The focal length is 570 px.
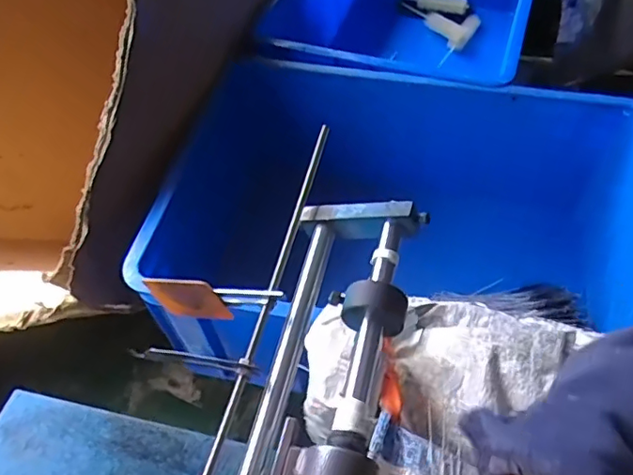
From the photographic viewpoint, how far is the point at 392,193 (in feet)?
3.227

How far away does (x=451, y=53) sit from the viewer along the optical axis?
1.205 m

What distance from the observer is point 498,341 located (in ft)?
1.481

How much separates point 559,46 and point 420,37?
37.3cm

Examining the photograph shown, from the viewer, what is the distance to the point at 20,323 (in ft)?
2.197

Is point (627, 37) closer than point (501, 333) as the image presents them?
No

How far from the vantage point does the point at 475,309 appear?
54.5cm

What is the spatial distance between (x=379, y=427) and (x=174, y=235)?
39.1cm

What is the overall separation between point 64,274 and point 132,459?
12.21 inches

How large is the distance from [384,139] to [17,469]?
0.655 m

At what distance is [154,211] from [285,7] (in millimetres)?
544

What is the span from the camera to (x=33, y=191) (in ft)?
3.632

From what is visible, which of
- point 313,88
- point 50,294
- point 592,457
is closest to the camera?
point 592,457

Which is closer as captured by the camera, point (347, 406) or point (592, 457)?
point (592, 457)

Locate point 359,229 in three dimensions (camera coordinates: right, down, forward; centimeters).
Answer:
(3.2, -0.6, 41.8)

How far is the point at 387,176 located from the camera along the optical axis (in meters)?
0.958

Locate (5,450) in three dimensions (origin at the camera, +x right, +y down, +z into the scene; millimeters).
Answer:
(-233, 159, 438)

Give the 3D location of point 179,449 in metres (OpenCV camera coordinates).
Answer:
(-0.102, 0.158, 0.430)

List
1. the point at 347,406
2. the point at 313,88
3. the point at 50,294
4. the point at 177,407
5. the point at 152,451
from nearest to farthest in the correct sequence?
the point at 347,406 < the point at 152,451 < the point at 50,294 < the point at 313,88 < the point at 177,407

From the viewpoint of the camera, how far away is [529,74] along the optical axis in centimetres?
147.6

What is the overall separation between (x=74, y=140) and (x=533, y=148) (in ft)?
2.781

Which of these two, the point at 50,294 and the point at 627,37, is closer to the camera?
the point at 50,294

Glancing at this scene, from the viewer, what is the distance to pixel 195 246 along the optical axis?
2.339 feet
